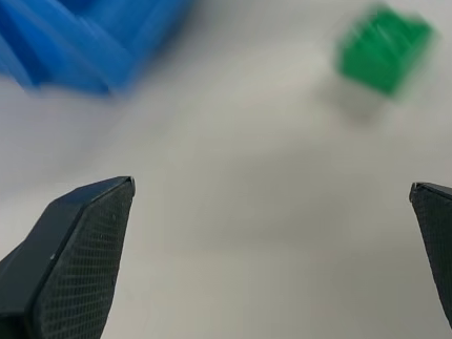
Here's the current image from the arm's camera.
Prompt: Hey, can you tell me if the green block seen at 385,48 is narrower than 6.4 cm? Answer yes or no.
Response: Yes

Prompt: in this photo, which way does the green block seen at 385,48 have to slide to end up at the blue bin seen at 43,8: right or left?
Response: Left

